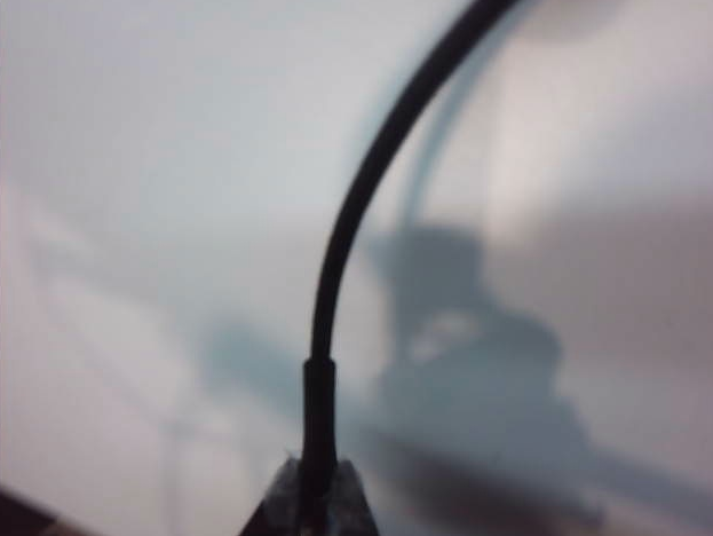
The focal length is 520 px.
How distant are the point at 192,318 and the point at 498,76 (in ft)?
0.324

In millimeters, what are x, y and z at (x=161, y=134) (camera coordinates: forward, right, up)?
(106, -39, 27)

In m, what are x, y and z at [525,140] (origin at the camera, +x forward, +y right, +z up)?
(0.071, 0.023, 0.018)

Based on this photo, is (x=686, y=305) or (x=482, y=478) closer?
(x=686, y=305)

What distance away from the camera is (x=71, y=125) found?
0.119 meters

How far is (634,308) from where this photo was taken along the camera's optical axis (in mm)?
77

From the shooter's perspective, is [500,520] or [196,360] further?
[196,360]

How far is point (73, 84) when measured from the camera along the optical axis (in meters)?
0.111

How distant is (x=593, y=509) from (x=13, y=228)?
0.170m

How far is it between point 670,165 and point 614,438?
50 millimetres

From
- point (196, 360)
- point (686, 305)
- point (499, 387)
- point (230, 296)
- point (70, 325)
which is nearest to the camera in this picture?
point (686, 305)

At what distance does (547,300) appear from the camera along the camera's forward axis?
0.083 metres

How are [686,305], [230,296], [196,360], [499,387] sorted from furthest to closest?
[196,360]
[230,296]
[499,387]
[686,305]

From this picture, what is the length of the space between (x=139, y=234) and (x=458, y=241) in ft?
0.269

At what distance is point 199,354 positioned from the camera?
5.63 inches

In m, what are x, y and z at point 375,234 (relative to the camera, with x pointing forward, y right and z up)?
(0.093, 0.003, 0.006)

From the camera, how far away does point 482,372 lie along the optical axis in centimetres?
9.8

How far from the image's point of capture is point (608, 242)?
73 mm

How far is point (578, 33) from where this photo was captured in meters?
0.061

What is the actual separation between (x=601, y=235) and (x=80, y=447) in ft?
0.747

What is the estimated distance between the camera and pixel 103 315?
158 mm

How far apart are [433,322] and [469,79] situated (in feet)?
0.146
